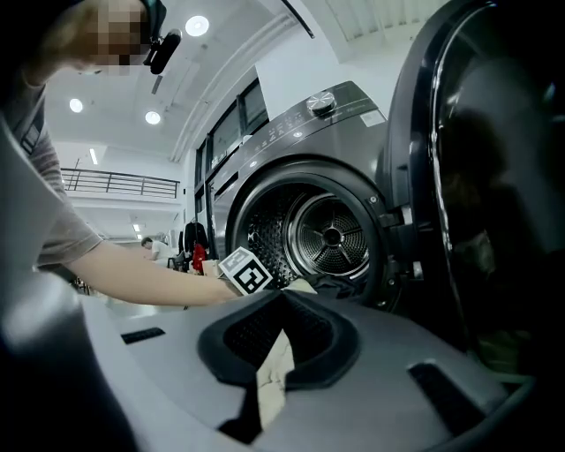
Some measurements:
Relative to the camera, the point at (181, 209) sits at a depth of 402.2 cm.
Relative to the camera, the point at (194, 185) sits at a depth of 392.3 cm.
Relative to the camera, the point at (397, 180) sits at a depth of 12.3 cm.
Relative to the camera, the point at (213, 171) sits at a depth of 296.7 cm.
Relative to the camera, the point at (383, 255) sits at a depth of 18.7 cm.
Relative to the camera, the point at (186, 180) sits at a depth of 374.6 cm.
